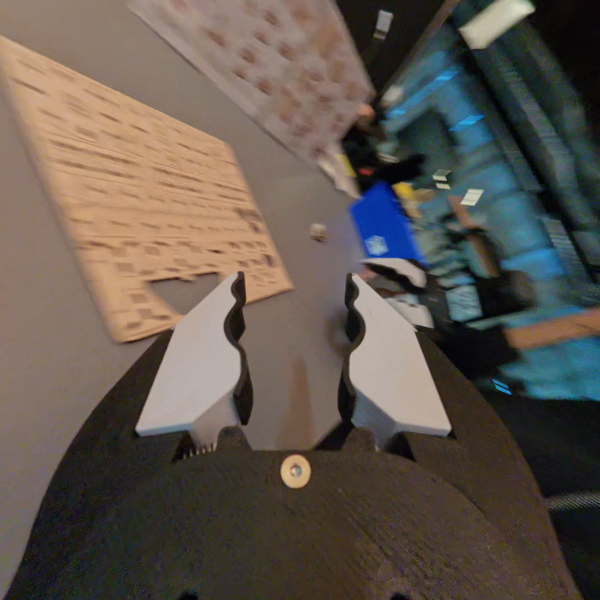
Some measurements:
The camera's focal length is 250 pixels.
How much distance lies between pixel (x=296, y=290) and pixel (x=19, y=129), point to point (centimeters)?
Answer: They're about 23.7 cm apart.
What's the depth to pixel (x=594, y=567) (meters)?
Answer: I'd estimate 0.149 m.
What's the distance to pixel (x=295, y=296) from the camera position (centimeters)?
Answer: 29.7 cm or so.
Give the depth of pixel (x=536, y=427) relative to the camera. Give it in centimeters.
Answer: 24.1 cm, roughly.
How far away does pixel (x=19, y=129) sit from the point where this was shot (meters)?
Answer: 0.134 m.
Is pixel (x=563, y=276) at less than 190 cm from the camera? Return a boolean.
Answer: False
